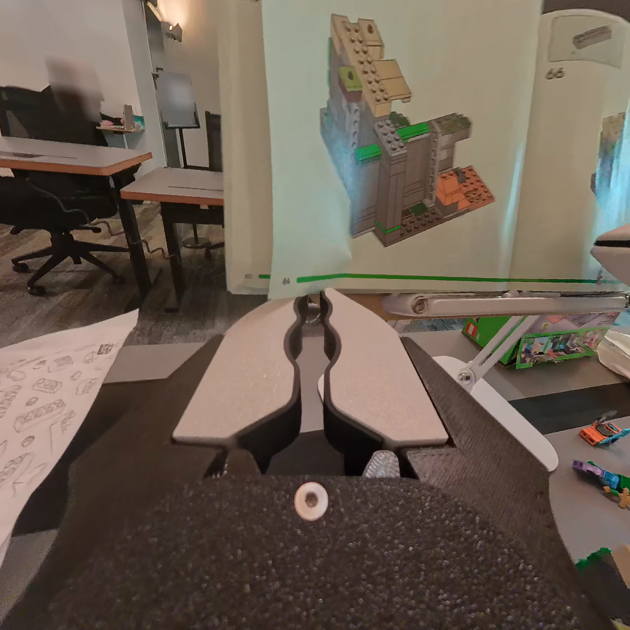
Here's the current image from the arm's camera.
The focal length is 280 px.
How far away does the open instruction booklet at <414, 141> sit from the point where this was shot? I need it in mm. 151 millimeters
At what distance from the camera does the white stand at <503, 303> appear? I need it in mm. 186 millimeters
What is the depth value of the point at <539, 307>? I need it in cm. 19.5 centimeters
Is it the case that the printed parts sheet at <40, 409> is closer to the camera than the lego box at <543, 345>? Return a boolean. true
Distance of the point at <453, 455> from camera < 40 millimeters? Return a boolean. false
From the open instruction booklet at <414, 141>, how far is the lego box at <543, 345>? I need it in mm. 391 millimeters
